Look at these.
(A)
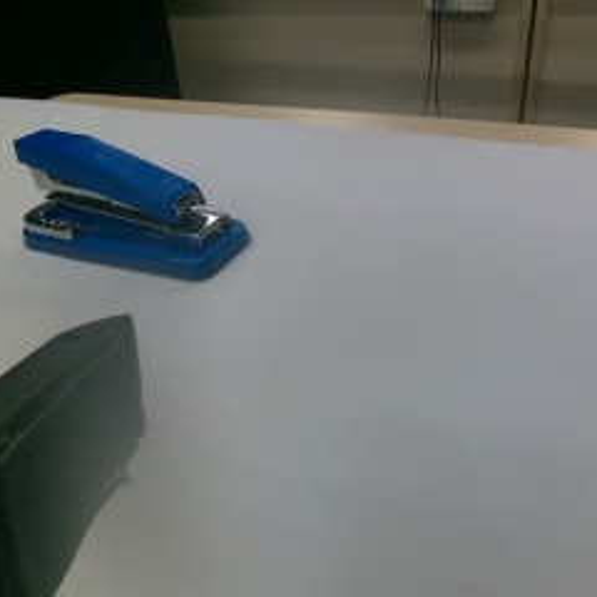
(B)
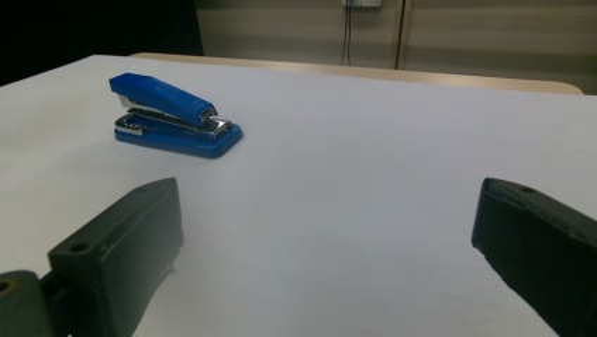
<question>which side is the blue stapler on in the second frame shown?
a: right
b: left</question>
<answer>b</answer>
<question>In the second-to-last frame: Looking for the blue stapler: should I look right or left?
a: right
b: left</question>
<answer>b</answer>
